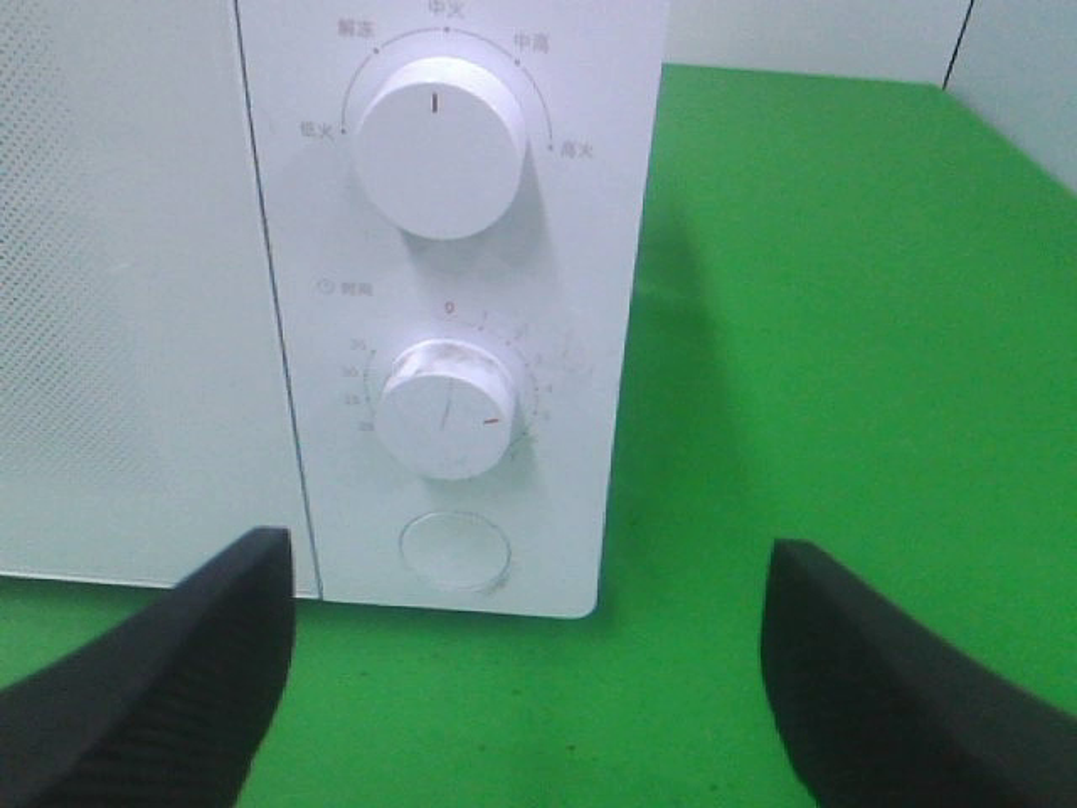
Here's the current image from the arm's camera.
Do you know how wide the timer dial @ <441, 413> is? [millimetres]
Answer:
35 mm
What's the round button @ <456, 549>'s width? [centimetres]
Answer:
3.5 cm
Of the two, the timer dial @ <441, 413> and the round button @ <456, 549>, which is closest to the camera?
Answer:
The timer dial
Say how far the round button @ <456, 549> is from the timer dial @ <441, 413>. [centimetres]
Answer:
6.4 cm
